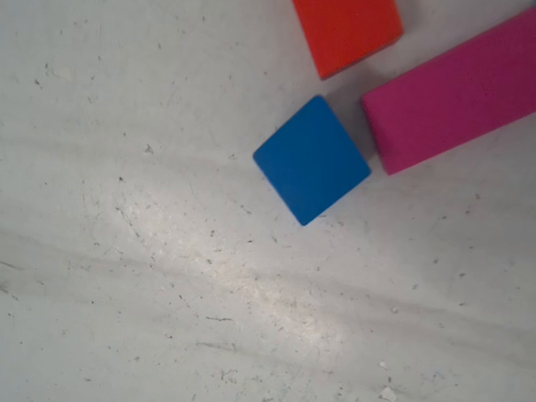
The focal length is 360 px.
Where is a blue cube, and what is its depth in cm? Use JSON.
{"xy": [311, 160], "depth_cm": 12.3}
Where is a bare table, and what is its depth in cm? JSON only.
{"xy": [48, 208], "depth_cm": 17.8}
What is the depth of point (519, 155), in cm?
13.6
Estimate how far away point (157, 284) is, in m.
0.180
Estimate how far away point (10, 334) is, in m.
0.207
